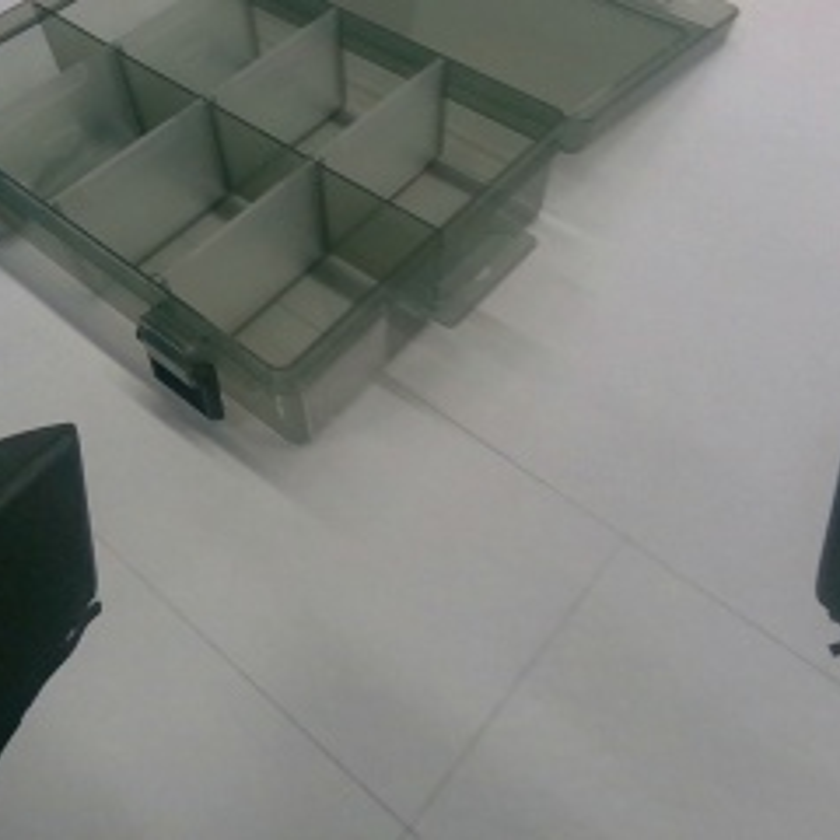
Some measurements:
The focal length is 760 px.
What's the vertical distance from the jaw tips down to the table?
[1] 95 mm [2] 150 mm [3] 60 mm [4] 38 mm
[1]

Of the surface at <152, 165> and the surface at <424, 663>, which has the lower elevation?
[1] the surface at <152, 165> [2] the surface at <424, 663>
[2]

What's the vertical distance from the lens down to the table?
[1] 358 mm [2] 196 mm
[2]

